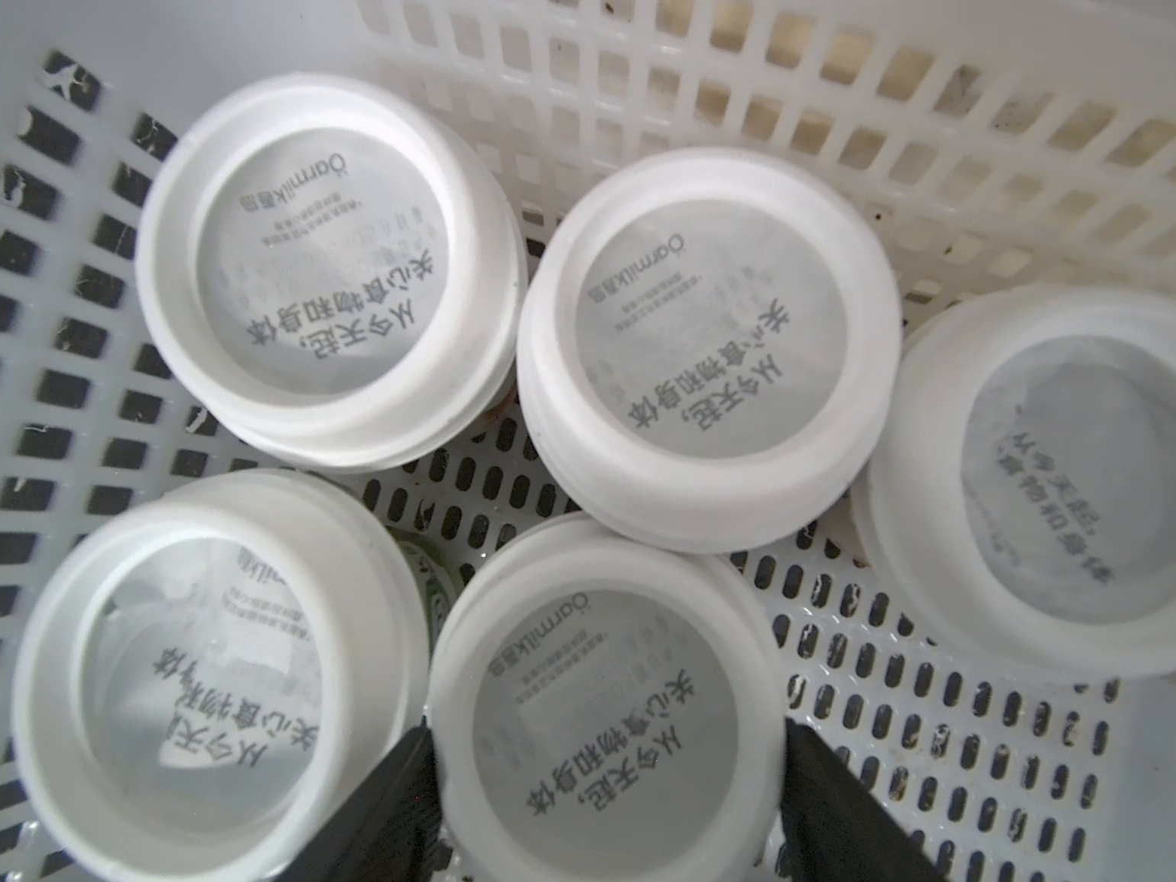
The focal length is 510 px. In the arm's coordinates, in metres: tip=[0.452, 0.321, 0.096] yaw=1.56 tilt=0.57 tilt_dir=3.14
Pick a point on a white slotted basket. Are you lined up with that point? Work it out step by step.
White slotted basket: pixel (1045, 140)
Where the gripper would land: (613, 752)
Offset right in the picture ≈ 0.079 m
Offset up in the picture ≈ 0.106 m
Picture right, in the arm's axes = (cos(yaw), sin(yaw)) = (cos(1.56), sin(1.56)) = (0.011, 1.000)
Picture up, in the arm's axes = (-sin(yaw), cos(yaw)) = (-1.000, 0.011)
Move = offset right * picture right + offset up * picture up = 0.079 * (0.011, 1.000) + 0.106 * (-1.000, 0.011) = (-0.105, 0.080) m
Target = tip + move = (0.452, 0.321) + (-0.105, 0.080) = (0.347, 0.401) m
Distance to move = sqrt((-0.105)^2 + 0.080^2) = 0.132 m
Lined up (within 0.02 m)? 0.132 >= 0.02, so no
